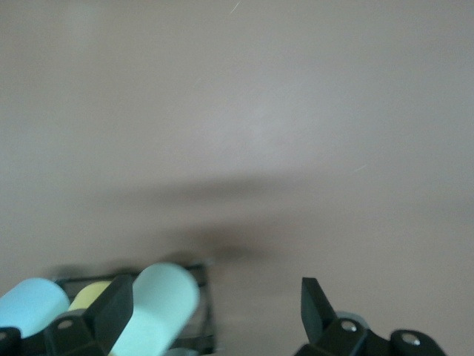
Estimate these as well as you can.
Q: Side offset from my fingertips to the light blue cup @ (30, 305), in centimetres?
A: Just about 20.5 cm left.
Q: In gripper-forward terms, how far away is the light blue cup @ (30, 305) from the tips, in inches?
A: 4.9 in or so.
